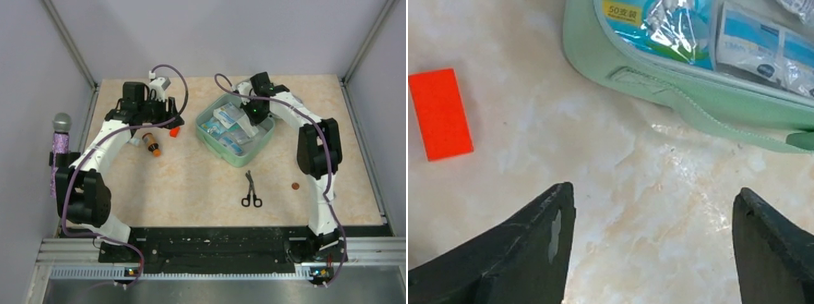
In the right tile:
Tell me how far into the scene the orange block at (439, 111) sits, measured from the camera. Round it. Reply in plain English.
I'd say 11 in.
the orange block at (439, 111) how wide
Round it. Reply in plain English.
Roughly 1 in.
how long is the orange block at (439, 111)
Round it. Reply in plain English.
I'd say 2 in.
